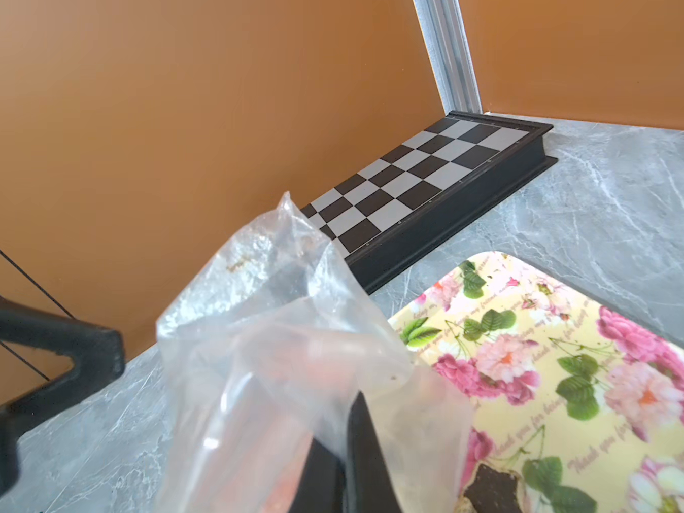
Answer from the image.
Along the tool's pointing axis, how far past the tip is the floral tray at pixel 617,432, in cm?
Roughly 4 cm
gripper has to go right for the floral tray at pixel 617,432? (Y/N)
Y
